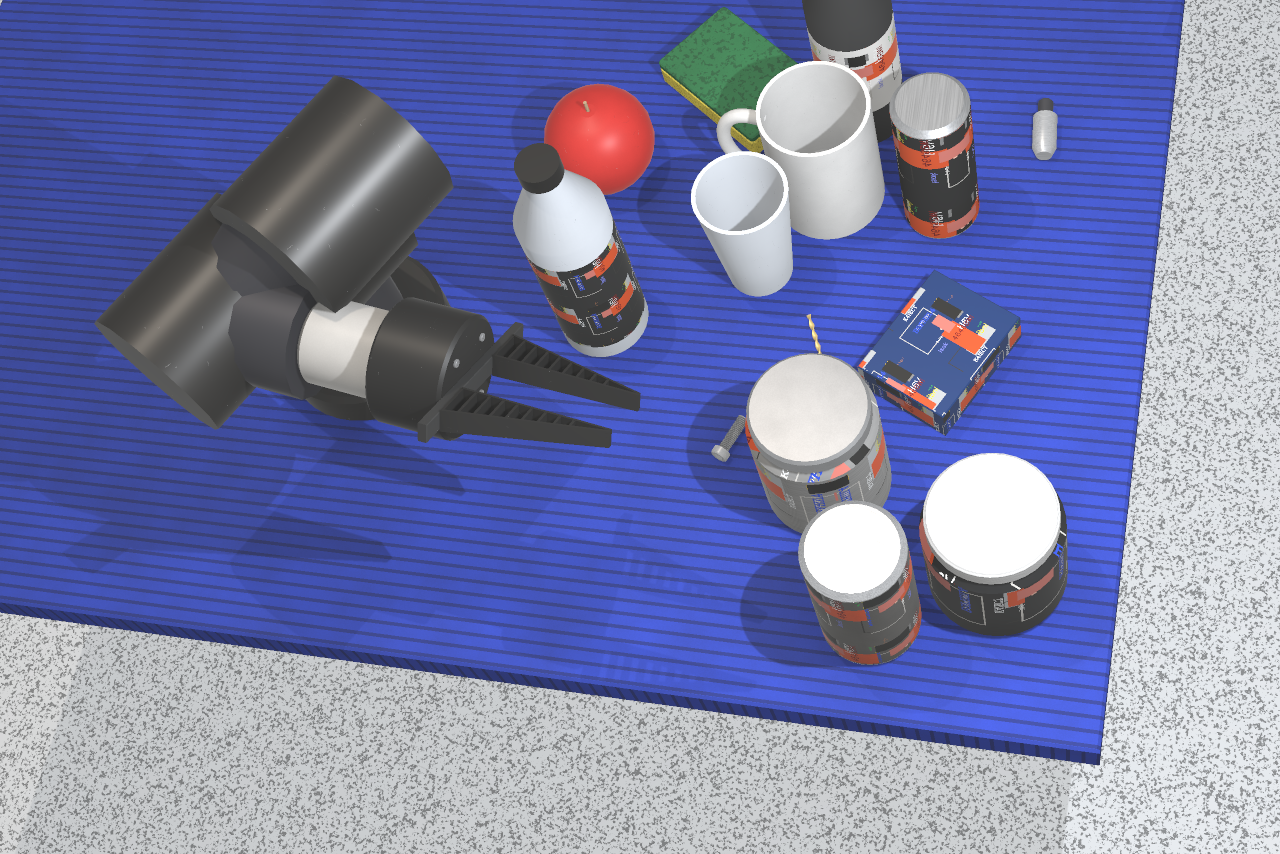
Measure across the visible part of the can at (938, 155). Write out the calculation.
Physical span ≈ 5.2 cm
Endpoints: (897, 161), (974, 150)
Span in the image = √((974 − 897)² + (161 − 150)²) = 78 px
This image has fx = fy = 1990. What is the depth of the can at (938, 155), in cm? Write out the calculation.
Depth = focal length × physical span / span in the image = 1990 × 5.2 / 78 = 132.7 cm
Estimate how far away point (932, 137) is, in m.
1.30
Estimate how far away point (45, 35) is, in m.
1.67
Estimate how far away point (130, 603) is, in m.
1.42
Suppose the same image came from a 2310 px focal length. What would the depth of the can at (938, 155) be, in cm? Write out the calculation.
Depth = focal length × physical span / span in the image = 2310 × 5.2 / 78 = 154.0 cm
